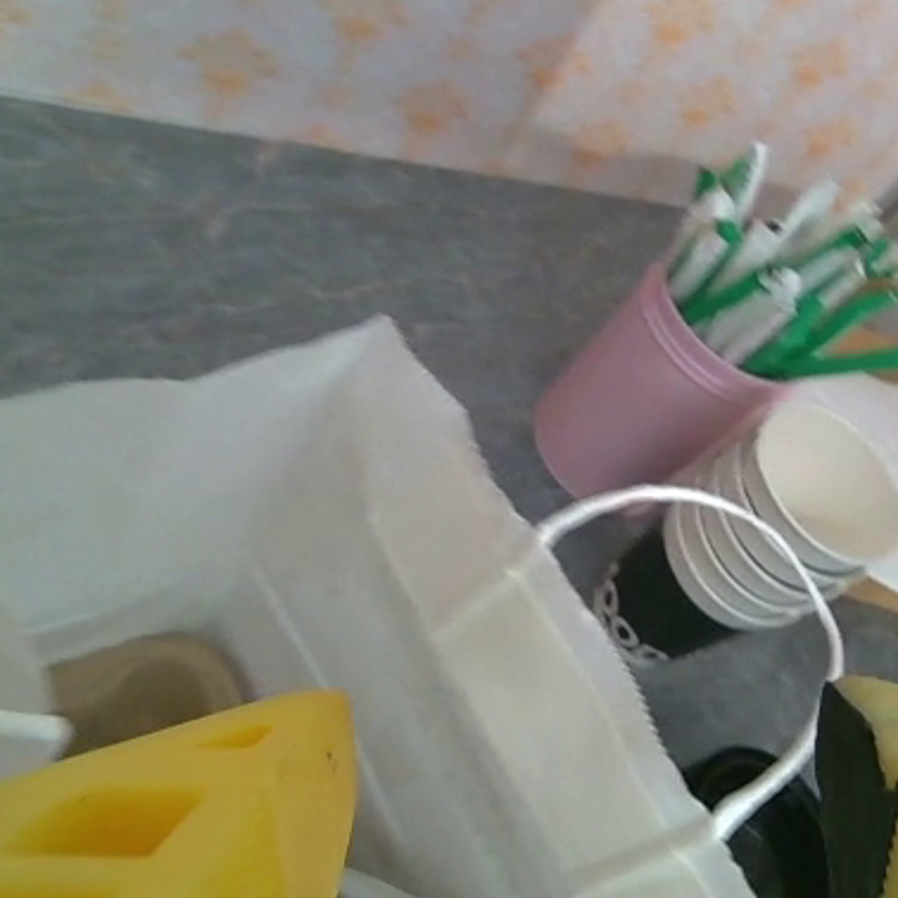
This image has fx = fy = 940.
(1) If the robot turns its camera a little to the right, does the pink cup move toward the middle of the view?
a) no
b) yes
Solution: b
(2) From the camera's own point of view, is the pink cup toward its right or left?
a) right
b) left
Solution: a
